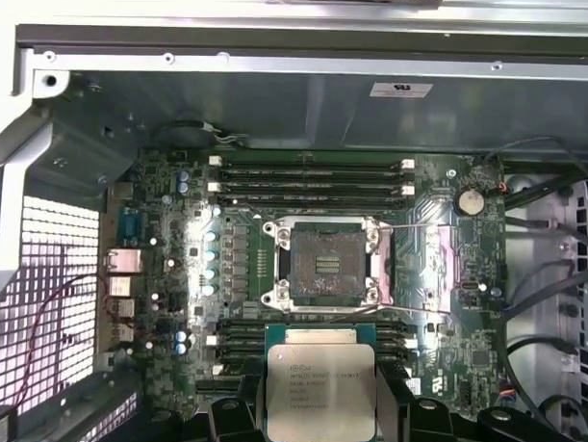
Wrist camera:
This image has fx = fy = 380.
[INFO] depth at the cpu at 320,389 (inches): 5.6
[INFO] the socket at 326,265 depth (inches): 11.8
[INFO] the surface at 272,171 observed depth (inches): 12.1
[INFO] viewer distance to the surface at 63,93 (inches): 6.4
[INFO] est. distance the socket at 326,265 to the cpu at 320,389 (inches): 6.3
